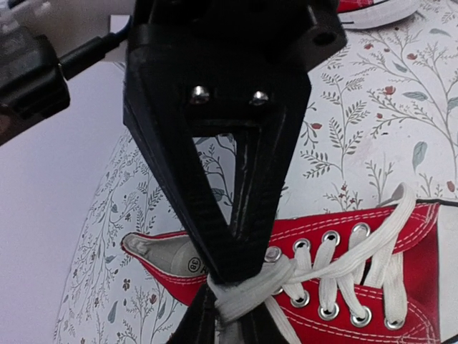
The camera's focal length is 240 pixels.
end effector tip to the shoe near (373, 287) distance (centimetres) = 7
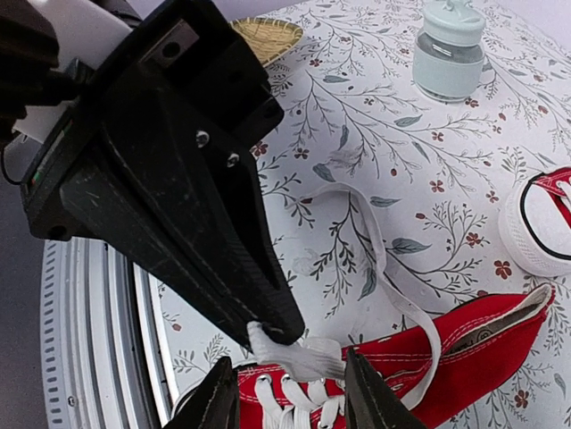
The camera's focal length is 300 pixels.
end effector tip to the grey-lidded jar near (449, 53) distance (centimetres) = 30
